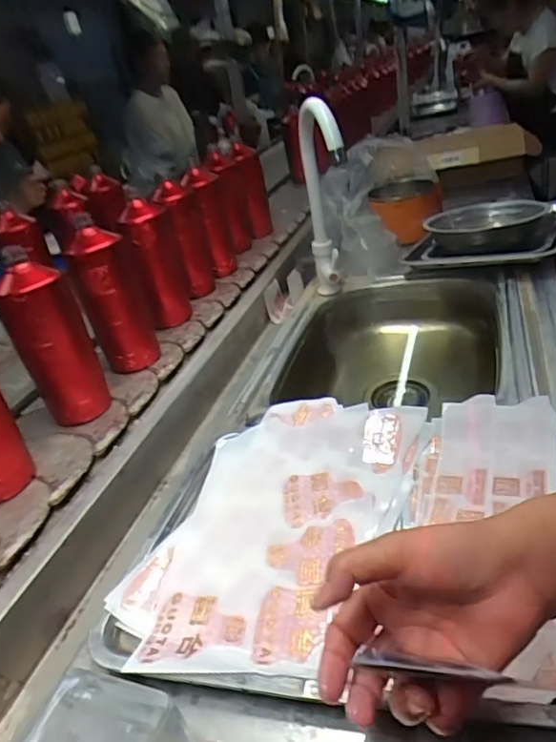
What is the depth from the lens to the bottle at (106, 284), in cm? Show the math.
Opposite edges: (80, 215), (143, 370)
Actual size across the view ~ 23.0 cm
Size in the image = sqrt((143 - 80)**2 + (370 - 215)**2) = 167 px
Focal length ~ 560 px
Depth = focal length * actual size / size in the image = 560 * 23.0 / 167 = 77.1 cm
